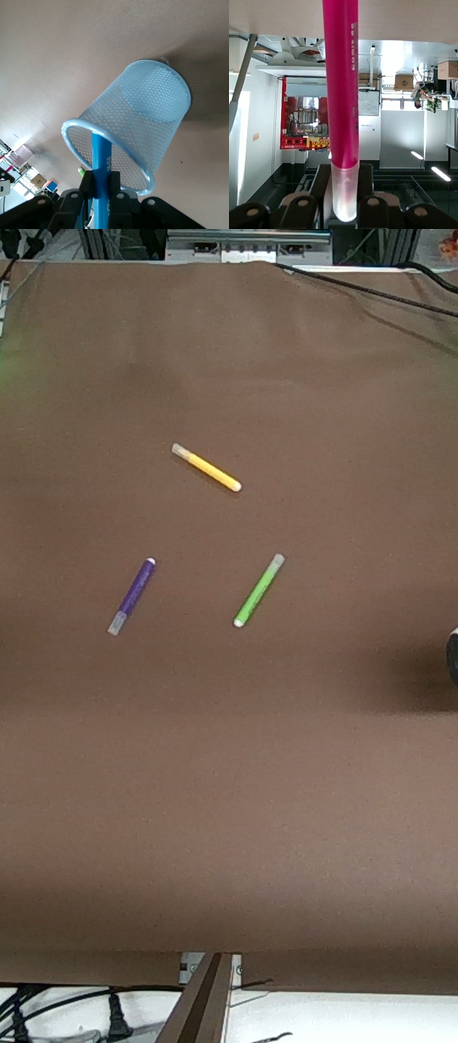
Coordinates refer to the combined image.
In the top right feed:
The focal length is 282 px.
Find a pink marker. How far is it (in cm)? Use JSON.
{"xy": [342, 79], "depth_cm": 11.4}
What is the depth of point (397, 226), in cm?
10.8
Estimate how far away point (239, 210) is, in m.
0.11
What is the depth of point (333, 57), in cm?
11.1
